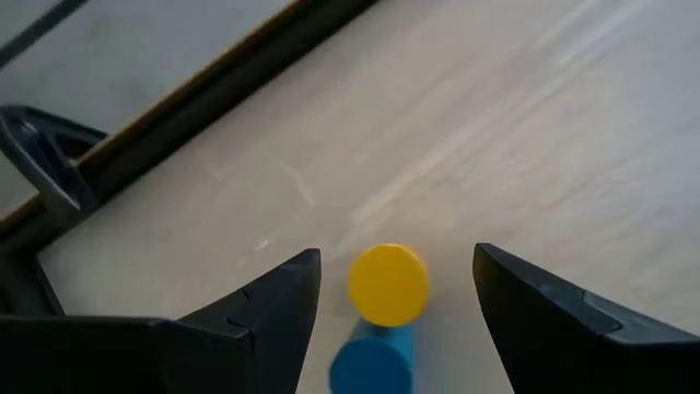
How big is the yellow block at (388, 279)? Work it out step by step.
Physical size: about 2.8 cm
Edge pixels: (388, 244), (388, 326)
Size in pixels = 326 - 244 = 82 px
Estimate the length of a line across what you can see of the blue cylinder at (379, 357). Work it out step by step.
Physical size: about 2.7 cm
Edge pixels: (336, 357), (411, 357)
Size in pixels = 411 - 336 = 75 px
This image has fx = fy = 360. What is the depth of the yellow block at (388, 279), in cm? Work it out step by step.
Distance = focal length * physical size / size in pixels = 360 * 2.8 / 82 = 12.3 cm
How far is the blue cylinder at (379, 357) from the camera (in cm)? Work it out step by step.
Distance = focal length * physical size / size in pixels = 360 * 2.7 / 75 = 13.0 cm
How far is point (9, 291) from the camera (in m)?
0.19
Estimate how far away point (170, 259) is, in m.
0.20
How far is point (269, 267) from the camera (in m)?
0.19
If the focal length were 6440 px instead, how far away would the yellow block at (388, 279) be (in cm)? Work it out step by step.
Distance = focal length * physical size / size in pixels = 6440 * 2.8 / 82 = 219.9 cm
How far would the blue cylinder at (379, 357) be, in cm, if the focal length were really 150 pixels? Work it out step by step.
Distance = focal length * physical size / size in pixels = 150 * 2.7 / 75 = 5.4 cm
